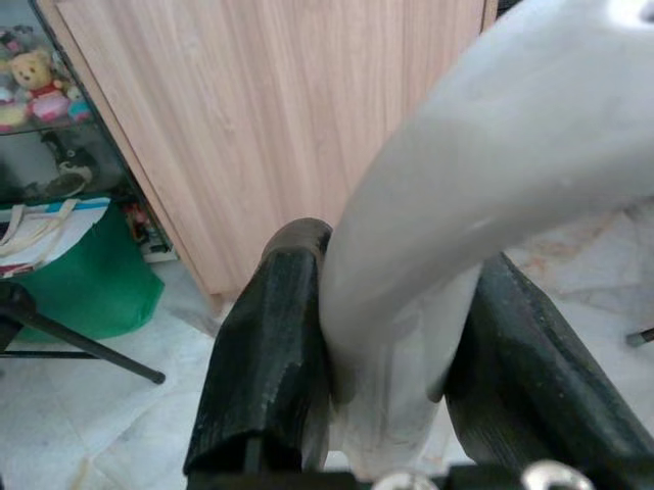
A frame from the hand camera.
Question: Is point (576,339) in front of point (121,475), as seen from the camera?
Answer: Yes

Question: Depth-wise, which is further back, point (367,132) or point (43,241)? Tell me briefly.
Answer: Farther: point (43,241)

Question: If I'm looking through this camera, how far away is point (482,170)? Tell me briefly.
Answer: Maybe 60 millimetres.

